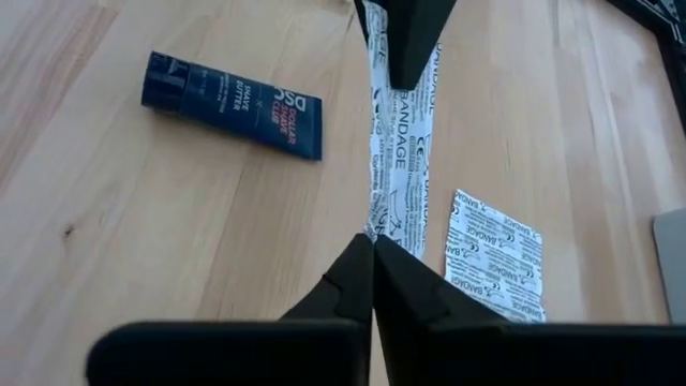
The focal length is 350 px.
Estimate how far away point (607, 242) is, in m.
0.32
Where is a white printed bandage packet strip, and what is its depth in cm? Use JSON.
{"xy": [399, 139], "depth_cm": 12.3}
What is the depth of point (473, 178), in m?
0.27
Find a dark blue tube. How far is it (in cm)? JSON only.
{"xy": [230, 102], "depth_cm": 18.7}
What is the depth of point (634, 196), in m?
0.36
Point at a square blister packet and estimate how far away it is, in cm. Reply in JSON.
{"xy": [493, 257], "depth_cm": 25.4}
